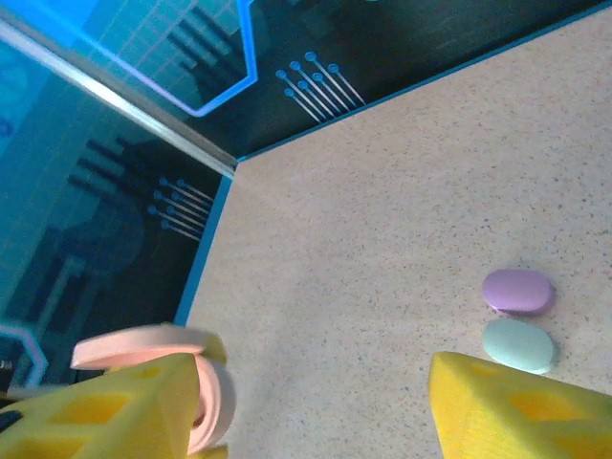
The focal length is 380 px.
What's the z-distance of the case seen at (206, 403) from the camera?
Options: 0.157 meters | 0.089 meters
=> 0.157 meters
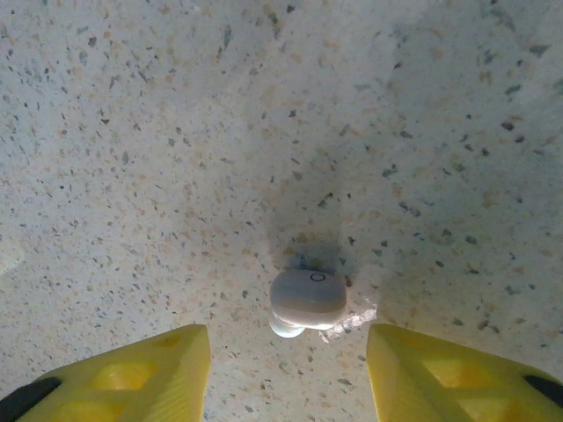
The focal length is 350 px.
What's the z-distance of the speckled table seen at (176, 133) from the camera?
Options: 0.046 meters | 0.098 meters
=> 0.098 meters
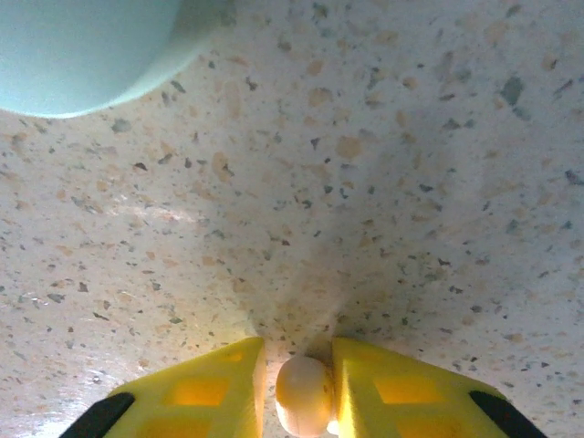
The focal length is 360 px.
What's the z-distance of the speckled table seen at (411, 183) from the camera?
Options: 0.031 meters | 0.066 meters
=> 0.066 meters
